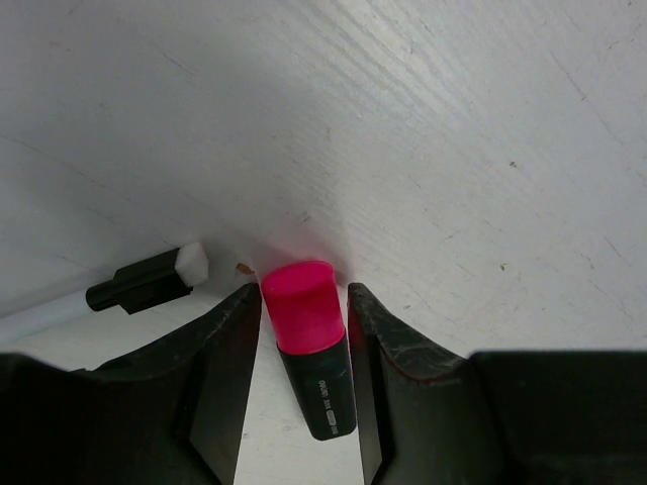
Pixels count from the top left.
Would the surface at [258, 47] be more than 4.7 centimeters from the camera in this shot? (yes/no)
yes
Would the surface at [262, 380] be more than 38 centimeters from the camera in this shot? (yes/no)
no
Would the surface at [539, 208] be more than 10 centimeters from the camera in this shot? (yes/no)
yes
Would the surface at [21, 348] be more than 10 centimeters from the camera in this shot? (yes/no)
yes
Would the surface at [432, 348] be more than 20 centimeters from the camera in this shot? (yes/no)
no
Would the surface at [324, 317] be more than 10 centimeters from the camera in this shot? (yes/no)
yes
